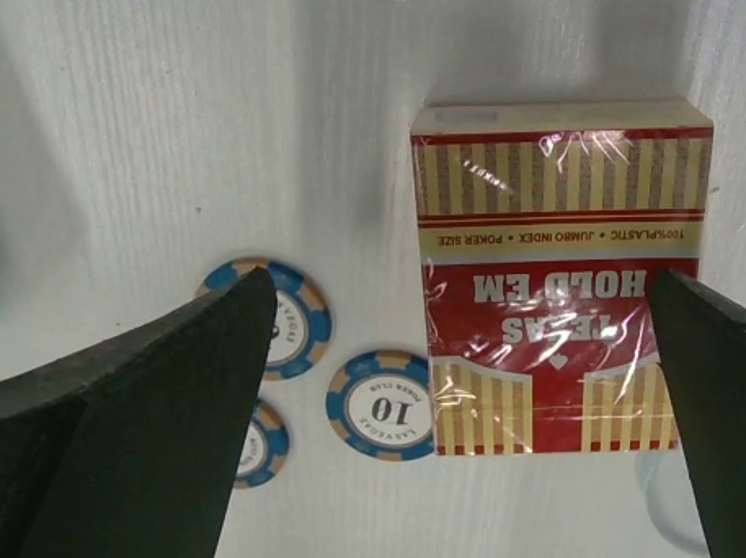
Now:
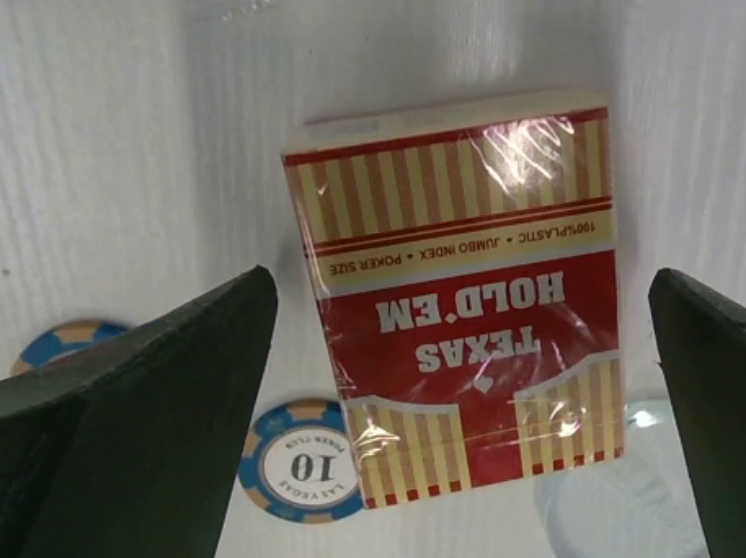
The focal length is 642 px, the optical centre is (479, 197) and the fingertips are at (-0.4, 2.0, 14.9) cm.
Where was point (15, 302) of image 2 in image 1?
[203, 236]
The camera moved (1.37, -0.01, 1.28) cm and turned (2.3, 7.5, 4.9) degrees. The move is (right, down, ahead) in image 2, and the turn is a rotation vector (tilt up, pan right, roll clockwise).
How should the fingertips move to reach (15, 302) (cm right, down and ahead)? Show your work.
Match in image 1: (203, 236)
Lens distortion: small
Without the rotation = (203, 236) rotated by (-2.3, -7.5, -4.9) degrees = (101, 294)
Shift in x = 101 - 15 = 86 px
Pixels from centre = 101 - 479 = -378 px
Depth = (focal length · move right - pixels from centre · move ahead) / shift = (642 · 1.37 - (-378) · 1.28) / 86 = (879.54 - (-483.84)) / 86 = 1363.38 / 86 = 15.9 cm
Right of the camera ≈ -11.7 cm
Down from the camera ≈ 2.6 cm
From the fingertips = (right, down, depth) - fingertips = (-11.7, 2.6, 15.9) - (-0.4, 2.0, 14.9) = (-11.3, 0.6, 1.0) cm
Between the fingers? no
